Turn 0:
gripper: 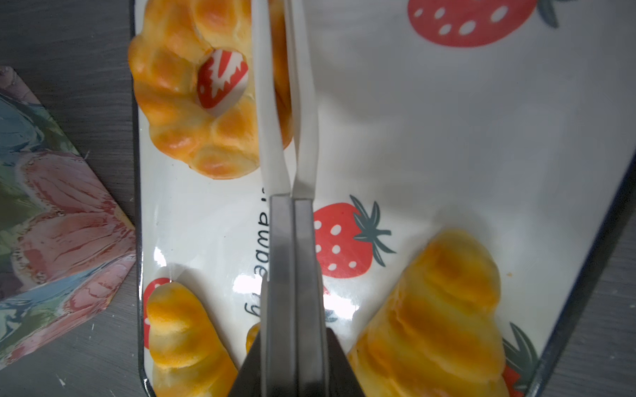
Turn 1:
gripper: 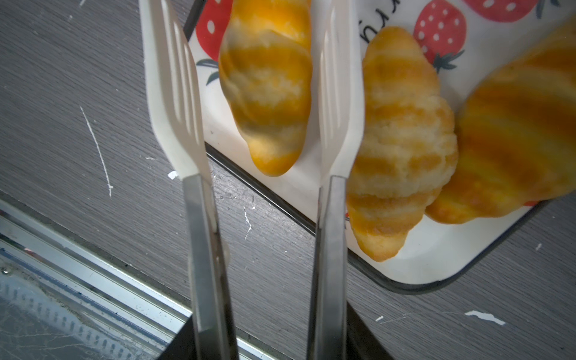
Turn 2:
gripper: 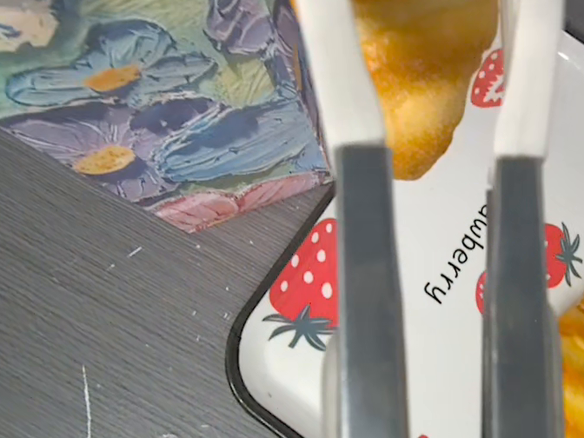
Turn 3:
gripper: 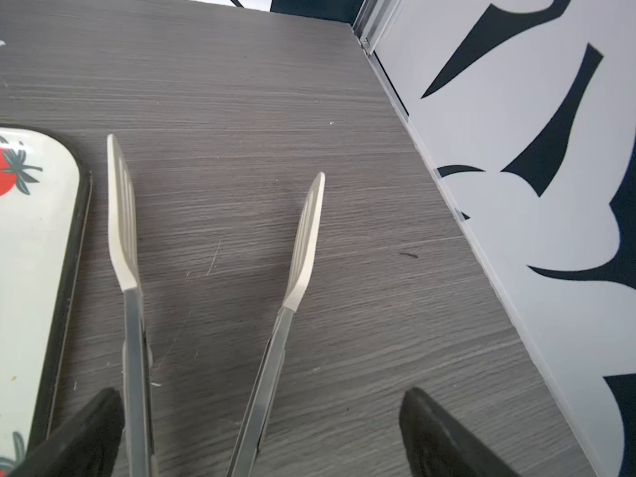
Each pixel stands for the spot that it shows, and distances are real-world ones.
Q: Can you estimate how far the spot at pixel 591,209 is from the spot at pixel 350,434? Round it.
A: about 26 centimeters
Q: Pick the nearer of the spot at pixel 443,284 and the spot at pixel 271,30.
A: the spot at pixel 443,284
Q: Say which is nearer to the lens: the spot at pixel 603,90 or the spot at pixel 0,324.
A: the spot at pixel 0,324
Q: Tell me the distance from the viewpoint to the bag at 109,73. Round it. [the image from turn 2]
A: about 24 centimeters
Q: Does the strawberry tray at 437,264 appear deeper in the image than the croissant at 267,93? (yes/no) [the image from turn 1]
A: yes
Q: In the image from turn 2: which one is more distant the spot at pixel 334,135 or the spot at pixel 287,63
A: the spot at pixel 287,63
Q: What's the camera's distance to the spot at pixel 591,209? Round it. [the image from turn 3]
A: about 29 centimeters
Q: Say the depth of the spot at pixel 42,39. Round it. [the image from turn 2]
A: about 21 centimeters
